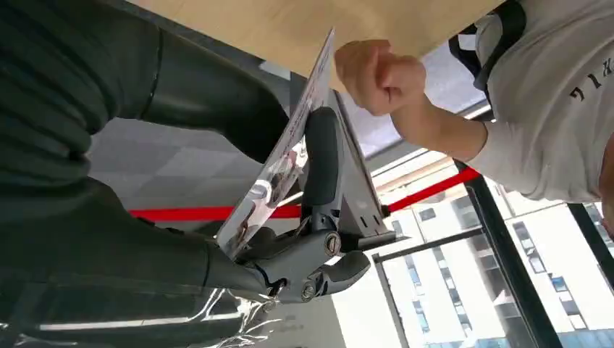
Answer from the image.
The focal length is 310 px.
What is the depth value of the surface at (311,56)? Measure in cm.
Answer:
Around 48 cm.
Compute the depth of the surface at (287,322) in camera coordinates. Measure in cm.
Answer:
Around 339 cm.
Based on this photo, what's the distance between the surface at (311,56) and the surface at (287,322)? Measure in cm.
Answer:
Around 341 cm.
